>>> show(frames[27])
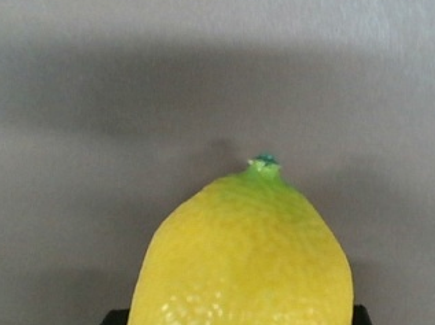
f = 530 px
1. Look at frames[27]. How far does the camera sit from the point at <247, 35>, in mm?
Around 173 millimetres
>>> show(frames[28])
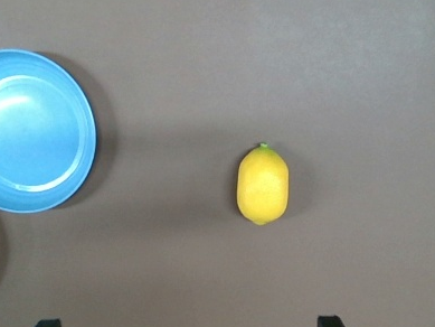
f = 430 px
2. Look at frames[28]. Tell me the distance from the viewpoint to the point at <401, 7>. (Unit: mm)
Around 481 millimetres
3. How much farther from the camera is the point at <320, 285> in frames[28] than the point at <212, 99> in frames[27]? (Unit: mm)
366 millimetres
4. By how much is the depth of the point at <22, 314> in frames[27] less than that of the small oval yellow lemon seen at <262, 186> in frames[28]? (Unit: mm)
265 millimetres
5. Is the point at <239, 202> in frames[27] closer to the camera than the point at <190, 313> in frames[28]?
Yes
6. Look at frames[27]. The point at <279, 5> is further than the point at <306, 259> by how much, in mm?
Around 39 millimetres
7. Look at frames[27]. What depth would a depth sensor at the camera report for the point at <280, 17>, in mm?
Around 170 millimetres
